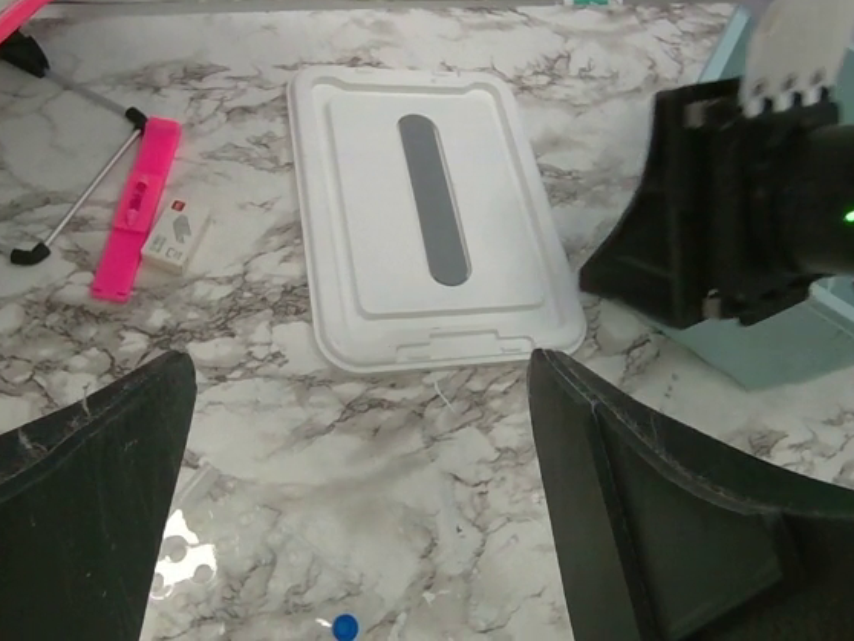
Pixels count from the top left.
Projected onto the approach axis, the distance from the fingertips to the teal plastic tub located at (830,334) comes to 0.170 m.
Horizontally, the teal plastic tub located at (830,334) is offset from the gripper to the right.
